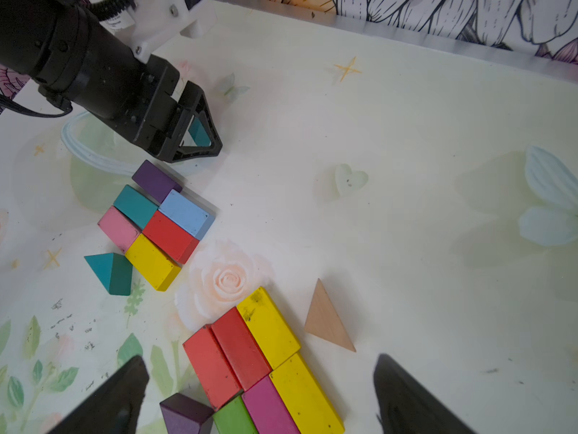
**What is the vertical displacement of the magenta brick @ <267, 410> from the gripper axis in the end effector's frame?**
Down: 12.2 centimetres.

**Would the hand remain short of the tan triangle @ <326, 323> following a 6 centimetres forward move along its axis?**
Yes.

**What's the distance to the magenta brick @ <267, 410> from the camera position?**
About 19.5 centimetres.

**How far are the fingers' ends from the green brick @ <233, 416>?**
About 14.3 centimetres.

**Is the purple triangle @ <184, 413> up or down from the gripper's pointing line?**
Down.

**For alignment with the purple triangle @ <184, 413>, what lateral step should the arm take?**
Left: 6.2 centimetres.

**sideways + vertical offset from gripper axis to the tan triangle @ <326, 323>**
Right: 5.2 centimetres and down: 6.1 centimetres.

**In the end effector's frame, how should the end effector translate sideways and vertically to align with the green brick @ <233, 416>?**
Left: 2.2 centimetres and down: 13.2 centimetres.

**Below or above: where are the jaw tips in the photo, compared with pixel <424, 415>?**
Above.

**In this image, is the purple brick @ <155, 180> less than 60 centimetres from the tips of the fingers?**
Yes.

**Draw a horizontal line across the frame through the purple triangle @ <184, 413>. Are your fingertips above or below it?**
Above.

